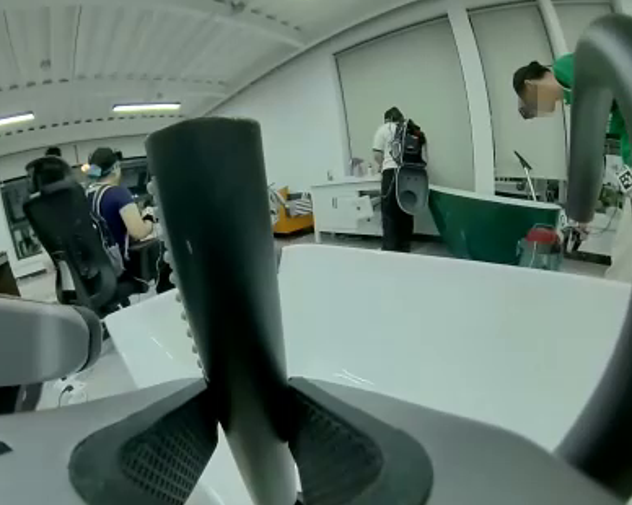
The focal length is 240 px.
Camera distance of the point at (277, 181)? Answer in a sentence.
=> From where the picture was taken, the point at (277, 181) is about 13.7 feet away.
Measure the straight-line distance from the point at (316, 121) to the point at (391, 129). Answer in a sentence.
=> As the crow flies, the point at (316, 121) to the point at (391, 129) is 5.0 feet.
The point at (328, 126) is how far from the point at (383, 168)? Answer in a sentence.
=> A string stretched from the point at (383, 168) to the point at (328, 126) would measure 4.7 feet.
